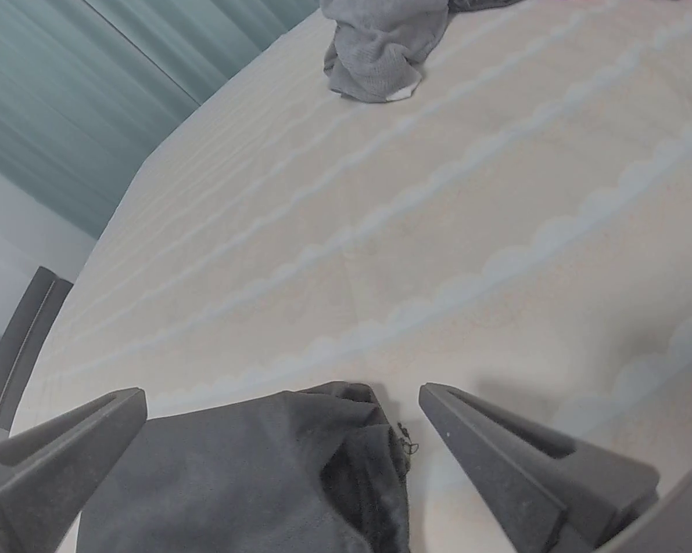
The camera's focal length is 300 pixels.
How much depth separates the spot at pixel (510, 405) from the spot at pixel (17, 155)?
approximately 1.062 meters

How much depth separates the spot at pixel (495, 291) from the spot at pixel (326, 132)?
approximately 0.155 meters

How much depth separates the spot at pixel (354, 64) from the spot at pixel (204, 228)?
approximately 0.100 meters

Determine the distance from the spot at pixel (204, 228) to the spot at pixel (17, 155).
approximately 2.335 meters

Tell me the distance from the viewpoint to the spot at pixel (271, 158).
approximately 0.341 meters

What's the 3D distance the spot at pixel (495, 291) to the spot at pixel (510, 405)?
approximately 0.052 meters

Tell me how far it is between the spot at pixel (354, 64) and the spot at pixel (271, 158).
approximately 0.150 meters

